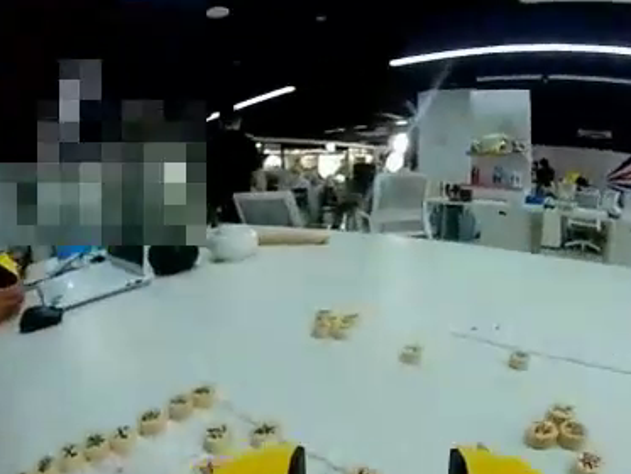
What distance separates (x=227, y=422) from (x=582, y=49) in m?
4.41

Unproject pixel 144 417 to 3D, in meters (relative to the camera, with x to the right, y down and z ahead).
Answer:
(-0.161, 0.152, 0.266)

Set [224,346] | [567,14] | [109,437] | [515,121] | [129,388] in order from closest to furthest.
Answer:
[109,437] < [129,388] < [224,346] < [567,14] < [515,121]

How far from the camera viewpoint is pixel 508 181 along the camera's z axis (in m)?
3.46

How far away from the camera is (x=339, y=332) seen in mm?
437

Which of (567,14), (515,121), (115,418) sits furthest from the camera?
(515,121)

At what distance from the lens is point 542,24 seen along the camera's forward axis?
2.62 meters

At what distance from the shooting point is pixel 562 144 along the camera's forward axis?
4.18 metres

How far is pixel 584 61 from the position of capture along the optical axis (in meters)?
3.28

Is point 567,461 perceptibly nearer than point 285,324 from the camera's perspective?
Yes

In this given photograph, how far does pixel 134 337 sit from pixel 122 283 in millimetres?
310

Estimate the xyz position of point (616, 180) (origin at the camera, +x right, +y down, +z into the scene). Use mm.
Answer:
(4168, -988, 3700)

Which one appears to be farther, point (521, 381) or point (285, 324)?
point (285, 324)

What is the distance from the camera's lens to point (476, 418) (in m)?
0.25

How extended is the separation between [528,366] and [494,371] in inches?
1.70

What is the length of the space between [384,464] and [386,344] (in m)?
0.20

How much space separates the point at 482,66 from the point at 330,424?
5413 millimetres

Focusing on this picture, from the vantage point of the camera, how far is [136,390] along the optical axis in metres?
0.33

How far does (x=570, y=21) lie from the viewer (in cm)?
234.6

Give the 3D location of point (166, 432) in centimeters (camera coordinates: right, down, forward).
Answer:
(-13.8, 16.3, 26.0)

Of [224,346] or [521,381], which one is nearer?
[521,381]

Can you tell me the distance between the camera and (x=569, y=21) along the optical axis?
236.1 centimetres

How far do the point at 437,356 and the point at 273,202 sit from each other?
137.2cm
